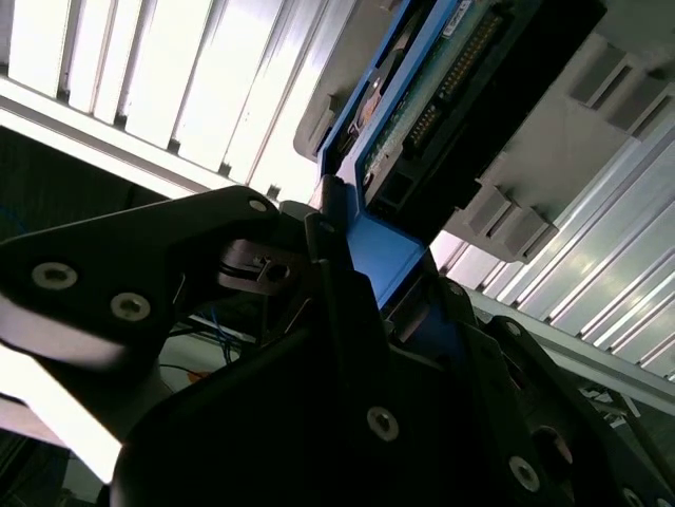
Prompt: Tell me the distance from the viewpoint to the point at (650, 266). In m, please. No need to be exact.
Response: 0.35 metres

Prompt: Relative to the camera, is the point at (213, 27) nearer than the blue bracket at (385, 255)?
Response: no

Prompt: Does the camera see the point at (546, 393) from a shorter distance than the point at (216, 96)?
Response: yes

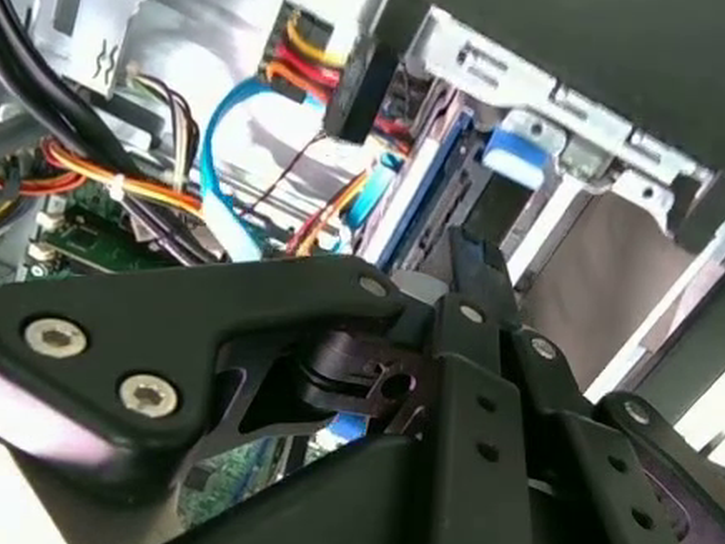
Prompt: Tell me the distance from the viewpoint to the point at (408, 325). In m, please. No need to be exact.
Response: 0.12 metres

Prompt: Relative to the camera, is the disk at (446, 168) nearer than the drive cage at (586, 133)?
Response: no

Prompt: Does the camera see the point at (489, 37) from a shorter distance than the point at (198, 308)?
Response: no

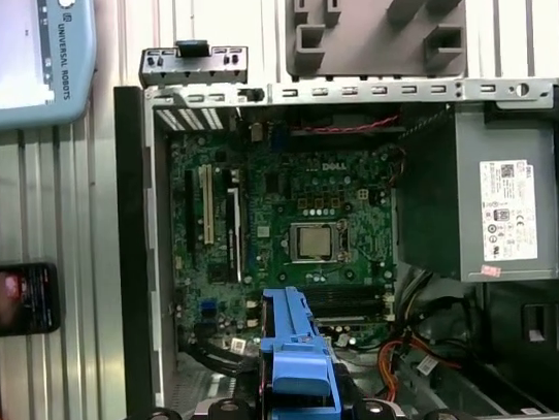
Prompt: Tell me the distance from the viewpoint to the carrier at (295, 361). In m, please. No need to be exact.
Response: 0.13 metres

